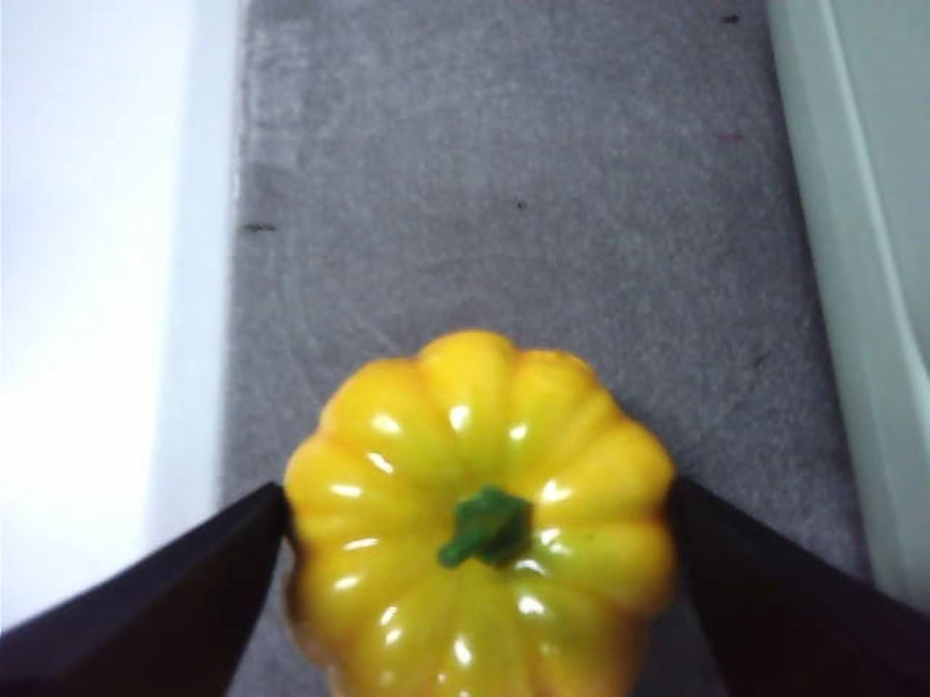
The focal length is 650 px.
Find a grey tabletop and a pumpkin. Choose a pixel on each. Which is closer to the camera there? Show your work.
Grey tabletop: pixel (552, 218), depth ≈ 18.8 cm
Pumpkin: pixel (483, 568), depth ≈ 10.5 cm
Comparison: 10.5 < 18.8
Closer: pumpkin
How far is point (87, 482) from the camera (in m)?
0.170
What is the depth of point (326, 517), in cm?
10.9
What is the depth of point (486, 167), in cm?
19.3
